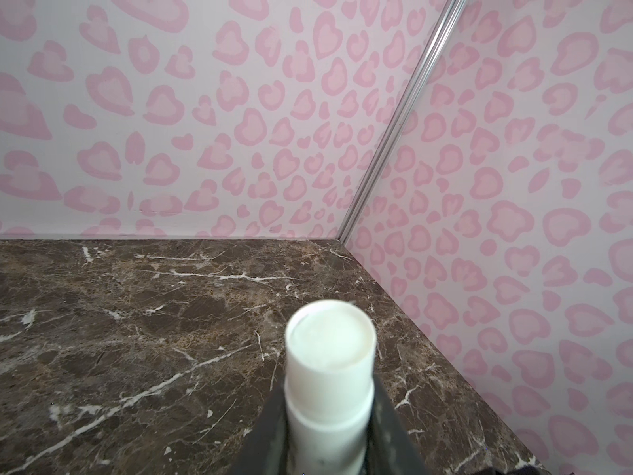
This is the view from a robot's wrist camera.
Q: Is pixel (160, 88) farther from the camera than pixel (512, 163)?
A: No
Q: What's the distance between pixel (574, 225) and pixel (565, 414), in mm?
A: 345 mm
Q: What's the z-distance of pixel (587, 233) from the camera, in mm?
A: 483 mm
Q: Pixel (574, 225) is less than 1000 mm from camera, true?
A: Yes
